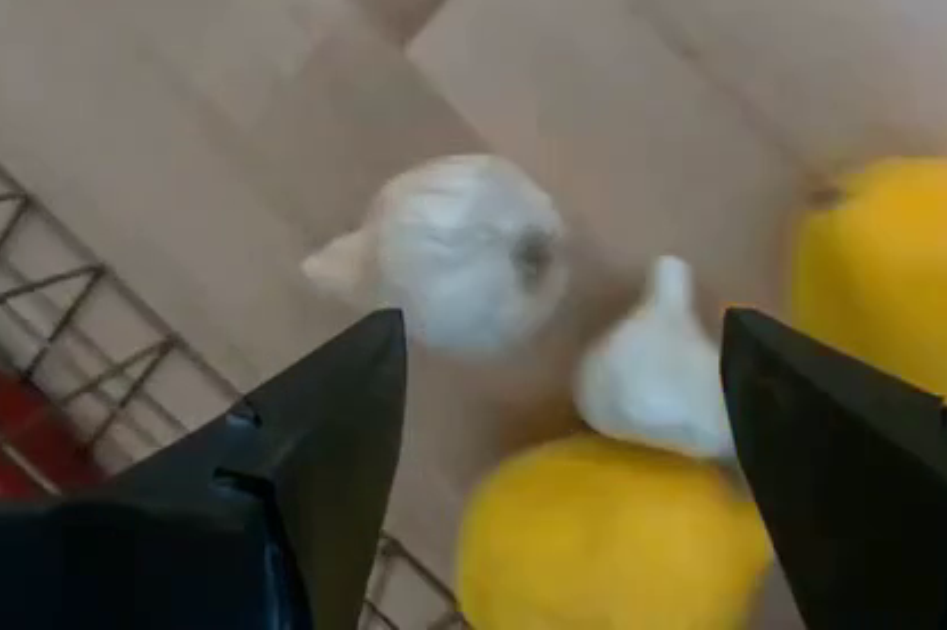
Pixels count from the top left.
Q: How deep is the whitish garlic bulb seen at (450, 256) relative to the fingertips, in the gripper's pointing direction?
A: roughly 32 mm
Q: Which way is the whitish garlic bulb seen at (450, 256), left or right of the gripper jaws?
A: left
